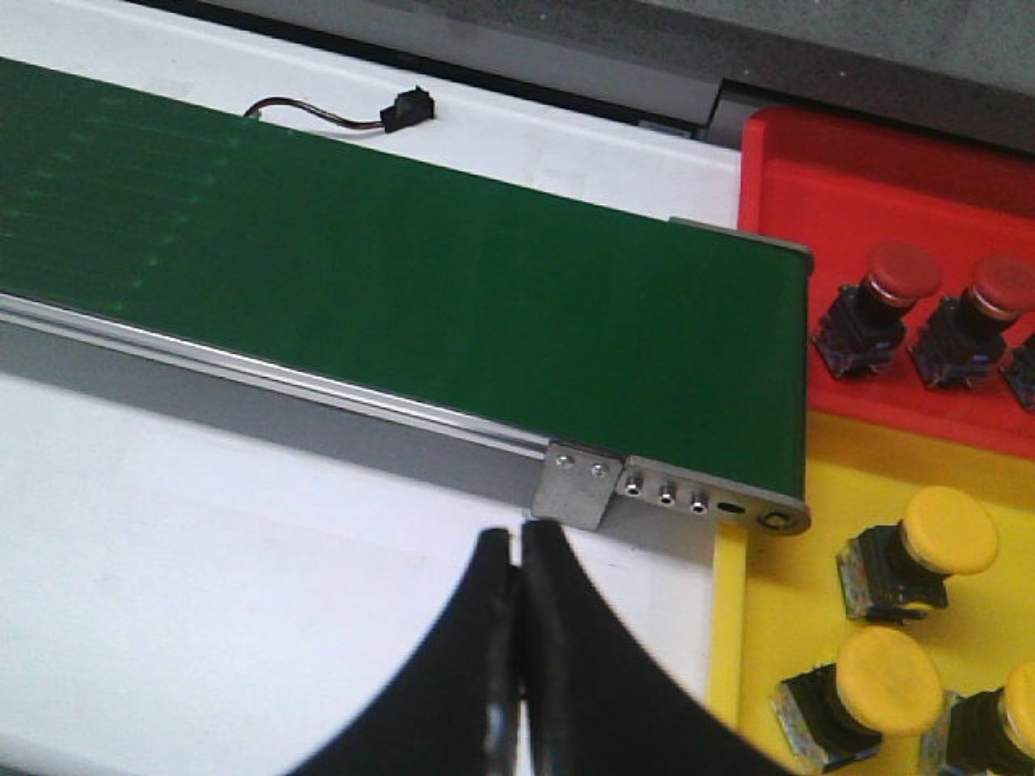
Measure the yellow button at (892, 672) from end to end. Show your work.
Physical size ≈ 3.6 cm
Edges: (870, 726), (908, 637)
Apparent size = √((908 − 870)² + (726 − 637)²) = 97 px
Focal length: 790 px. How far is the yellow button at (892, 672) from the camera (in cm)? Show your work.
Depth = focal length × physical size ÷ apparent size = 790 × 3.6 ÷ 97 = 29.3 cm
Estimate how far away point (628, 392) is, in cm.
36.0
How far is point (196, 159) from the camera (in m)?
0.418
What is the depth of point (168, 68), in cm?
56.9
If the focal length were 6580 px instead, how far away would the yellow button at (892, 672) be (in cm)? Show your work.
Depth = focal length × physical size ÷ apparent size = 6580 × 3.6 ÷ 97 = 244.2 cm
